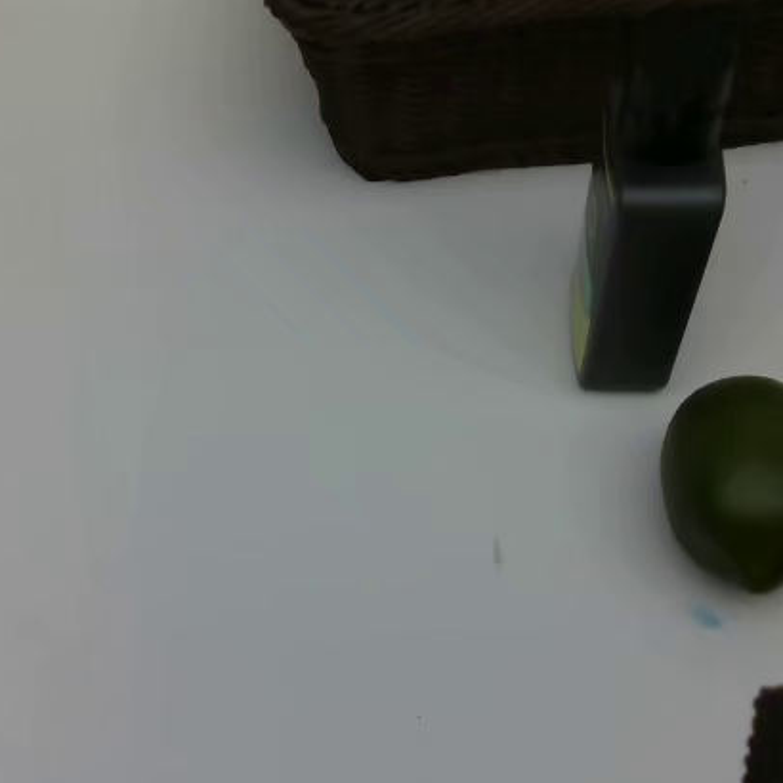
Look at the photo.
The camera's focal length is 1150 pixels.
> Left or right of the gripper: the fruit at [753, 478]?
right
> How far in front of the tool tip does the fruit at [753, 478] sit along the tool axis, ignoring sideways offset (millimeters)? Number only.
233
